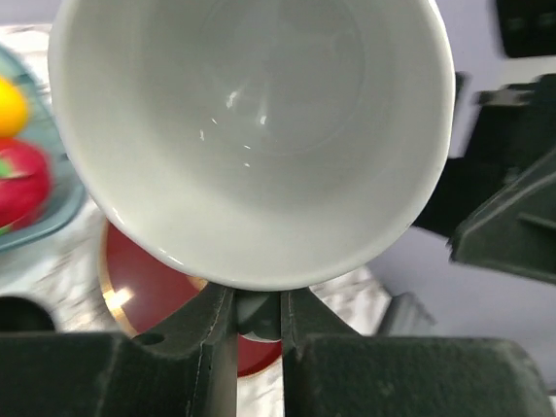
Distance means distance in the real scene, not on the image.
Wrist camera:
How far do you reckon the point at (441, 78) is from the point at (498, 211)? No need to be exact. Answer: 0.08 metres
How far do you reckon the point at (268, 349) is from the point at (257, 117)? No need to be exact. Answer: 0.44 metres
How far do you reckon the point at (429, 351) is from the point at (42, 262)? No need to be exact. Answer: 0.45 metres
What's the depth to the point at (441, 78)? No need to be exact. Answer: 0.09 metres
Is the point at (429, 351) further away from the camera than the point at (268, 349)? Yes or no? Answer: no
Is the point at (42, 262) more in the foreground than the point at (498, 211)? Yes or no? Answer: no
